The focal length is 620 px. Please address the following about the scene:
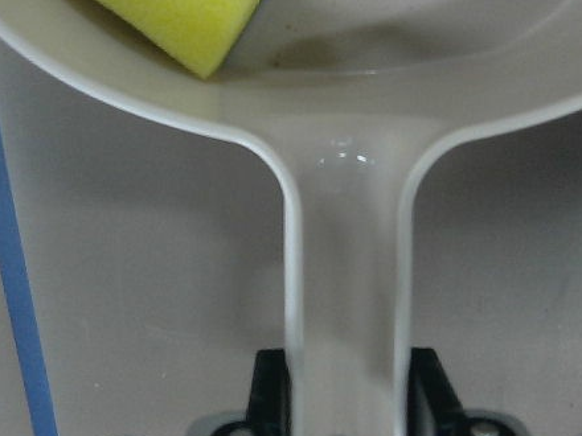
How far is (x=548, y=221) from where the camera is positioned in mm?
226

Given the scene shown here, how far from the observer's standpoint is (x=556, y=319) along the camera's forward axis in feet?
0.783

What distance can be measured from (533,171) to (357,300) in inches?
3.99

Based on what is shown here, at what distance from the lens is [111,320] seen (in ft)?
0.781

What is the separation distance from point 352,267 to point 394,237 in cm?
1.4

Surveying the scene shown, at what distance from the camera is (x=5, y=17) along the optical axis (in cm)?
14.7

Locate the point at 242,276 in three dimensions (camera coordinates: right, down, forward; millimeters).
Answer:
(-18, 22, 232)

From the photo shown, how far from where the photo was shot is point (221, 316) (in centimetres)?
23.8

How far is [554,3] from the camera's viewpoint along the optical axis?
0.191 metres

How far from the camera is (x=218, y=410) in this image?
0.824 feet

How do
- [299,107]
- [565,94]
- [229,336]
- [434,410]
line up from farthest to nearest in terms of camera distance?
[229,336] > [299,107] > [565,94] > [434,410]

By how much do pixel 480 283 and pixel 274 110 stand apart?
0.115 metres

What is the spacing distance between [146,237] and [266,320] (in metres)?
0.055

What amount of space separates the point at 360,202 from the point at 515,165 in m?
0.090

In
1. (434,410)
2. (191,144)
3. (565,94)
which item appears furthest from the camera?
(191,144)

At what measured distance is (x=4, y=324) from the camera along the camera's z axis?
239 mm

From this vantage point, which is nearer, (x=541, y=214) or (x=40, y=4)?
(x=40, y=4)

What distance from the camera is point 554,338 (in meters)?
0.242

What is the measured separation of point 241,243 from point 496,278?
0.320 feet

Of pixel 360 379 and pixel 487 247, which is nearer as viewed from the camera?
pixel 360 379

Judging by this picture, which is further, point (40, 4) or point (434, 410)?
point (40, 4)

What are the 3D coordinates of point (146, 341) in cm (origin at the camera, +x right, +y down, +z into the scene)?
(-5.6, 4.8, 24.1)

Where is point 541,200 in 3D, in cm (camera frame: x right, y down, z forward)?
(9.1, -0.6, 22.3)
